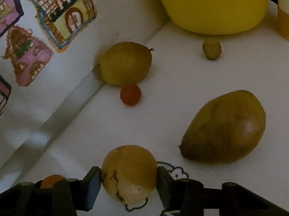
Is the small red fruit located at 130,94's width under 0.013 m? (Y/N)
N.
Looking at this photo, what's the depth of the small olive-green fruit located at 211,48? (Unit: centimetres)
It's roughly 23.4 cm from the lens.
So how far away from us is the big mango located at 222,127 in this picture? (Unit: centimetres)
13.2 cm.
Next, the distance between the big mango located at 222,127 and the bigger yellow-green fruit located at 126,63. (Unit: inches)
5.7 in
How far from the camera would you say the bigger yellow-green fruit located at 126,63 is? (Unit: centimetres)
Around 23.6 cm.
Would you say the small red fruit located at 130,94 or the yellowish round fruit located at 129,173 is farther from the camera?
My answer is the small red fruit.
